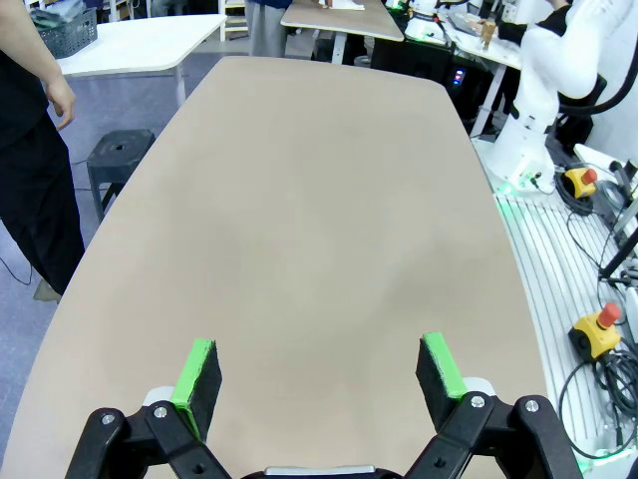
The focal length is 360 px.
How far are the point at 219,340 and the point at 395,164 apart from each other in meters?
0.408

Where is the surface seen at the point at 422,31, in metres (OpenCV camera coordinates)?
(0.564, -1.155, 1.658)

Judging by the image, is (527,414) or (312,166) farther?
(312,166)

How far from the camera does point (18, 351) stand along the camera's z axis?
1098 mm

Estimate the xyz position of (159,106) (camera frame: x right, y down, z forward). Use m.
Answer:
(-1.168, -1.030, 2.359)

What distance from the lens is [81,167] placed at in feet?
6.120

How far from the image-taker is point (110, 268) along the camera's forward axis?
15.91 inches

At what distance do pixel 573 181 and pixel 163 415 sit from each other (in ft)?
3.596

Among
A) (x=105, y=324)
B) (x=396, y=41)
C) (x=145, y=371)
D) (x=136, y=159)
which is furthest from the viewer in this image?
(x=396, y=41)

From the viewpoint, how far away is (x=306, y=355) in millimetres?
364

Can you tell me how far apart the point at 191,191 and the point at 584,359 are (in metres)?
0.740

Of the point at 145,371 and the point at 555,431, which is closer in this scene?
the point at 555,431

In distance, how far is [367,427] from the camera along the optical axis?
1.046ft

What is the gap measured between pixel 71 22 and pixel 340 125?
1045 millimetres

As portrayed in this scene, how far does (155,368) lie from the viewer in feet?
1.090

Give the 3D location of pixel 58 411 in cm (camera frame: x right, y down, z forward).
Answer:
(-27.1, 17.3, 28.0)

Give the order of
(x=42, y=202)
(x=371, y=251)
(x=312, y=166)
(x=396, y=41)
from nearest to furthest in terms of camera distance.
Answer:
1. (x=371, y=251)
2. (x=312, y=166)
3. (x=42, y=202)
4. (x=396, y=41)

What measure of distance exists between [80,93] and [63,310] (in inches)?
123.22

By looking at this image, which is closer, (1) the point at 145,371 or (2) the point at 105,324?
(1) the point at 145,371

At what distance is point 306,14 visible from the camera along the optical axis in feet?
5.257

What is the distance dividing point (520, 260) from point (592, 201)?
429mm

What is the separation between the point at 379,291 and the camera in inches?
16.71

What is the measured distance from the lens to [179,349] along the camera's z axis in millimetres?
351
